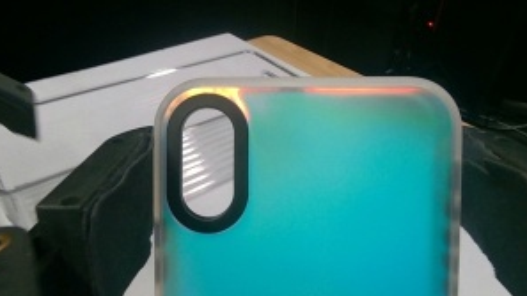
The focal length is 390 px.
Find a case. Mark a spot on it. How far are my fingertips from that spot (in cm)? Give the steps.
Where the fingertips would meet: at (299, 146), depth ~ 11.2 cm
Case: at (323, 257), depth ~ 8.0 cm
Ahead = object depth - fingertip depth = 8.0 - 11.2 = -3.2 cm
Right of the fingertips ~ 0.3 cm
Down from the fingertips ~ 2.1 cm
Straight-line distance = sqrt(ahead**2 + right**2 + down**2) = sqrt((-3.2)**2 + 0.3**2 + 2.1**2) = 3.8 cm
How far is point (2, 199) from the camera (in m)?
0.223
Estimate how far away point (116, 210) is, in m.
0.069
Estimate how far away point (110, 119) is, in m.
0.398
